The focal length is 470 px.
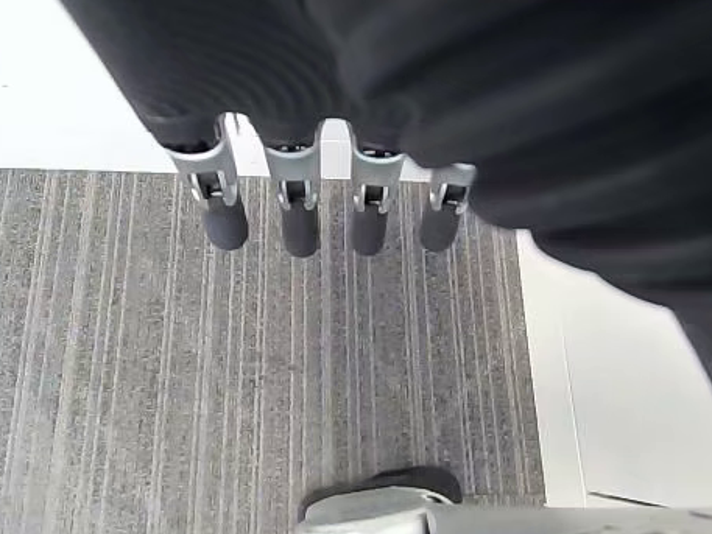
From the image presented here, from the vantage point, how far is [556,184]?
0.067m

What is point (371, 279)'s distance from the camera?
23.74 inches

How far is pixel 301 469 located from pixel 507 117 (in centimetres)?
55.8

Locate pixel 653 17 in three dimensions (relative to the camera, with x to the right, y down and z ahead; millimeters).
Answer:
(32, -27, 48)

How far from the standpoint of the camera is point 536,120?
60 mm

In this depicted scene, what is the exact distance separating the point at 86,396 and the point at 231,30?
599 mm

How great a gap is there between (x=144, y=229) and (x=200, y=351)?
171 mm

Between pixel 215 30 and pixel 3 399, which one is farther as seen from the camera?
pixel 3 399

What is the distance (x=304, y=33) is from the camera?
0.224ft

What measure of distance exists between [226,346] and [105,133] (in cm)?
28.9

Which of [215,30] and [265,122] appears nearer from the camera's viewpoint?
[215,30]

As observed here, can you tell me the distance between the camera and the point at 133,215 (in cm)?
61.7

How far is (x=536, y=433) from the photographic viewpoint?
0.563 m

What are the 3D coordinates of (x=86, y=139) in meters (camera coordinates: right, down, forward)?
(-0.319, -0.153, 0.588)

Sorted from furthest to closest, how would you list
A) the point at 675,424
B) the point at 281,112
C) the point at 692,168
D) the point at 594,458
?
the point at 594,458
the point at 675,424
the point at 281,112
the point at 692,168

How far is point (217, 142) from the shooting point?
116 mm

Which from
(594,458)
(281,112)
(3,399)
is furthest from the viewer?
(3,399)

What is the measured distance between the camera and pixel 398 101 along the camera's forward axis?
70mm

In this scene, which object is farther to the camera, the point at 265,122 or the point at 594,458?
the point at 594,458

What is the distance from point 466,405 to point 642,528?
1.454 ft

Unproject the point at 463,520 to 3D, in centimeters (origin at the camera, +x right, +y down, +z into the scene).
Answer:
(5.1, 11.9, 22.0)

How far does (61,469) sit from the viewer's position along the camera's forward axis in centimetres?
54.5

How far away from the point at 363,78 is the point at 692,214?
0.050 meters
